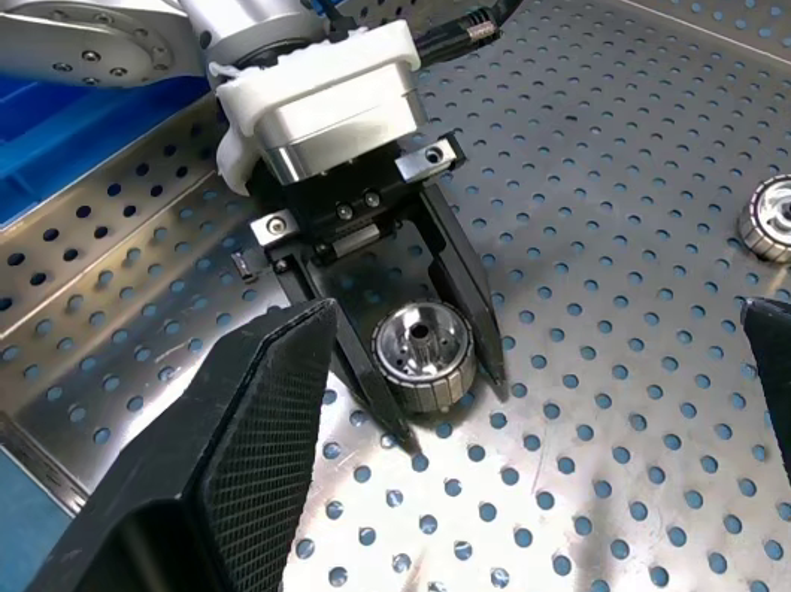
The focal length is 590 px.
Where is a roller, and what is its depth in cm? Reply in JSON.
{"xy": [424, 361], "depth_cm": 20.8}
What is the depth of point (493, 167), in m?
0.299
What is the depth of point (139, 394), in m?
0.230
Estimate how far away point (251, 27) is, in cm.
18.4
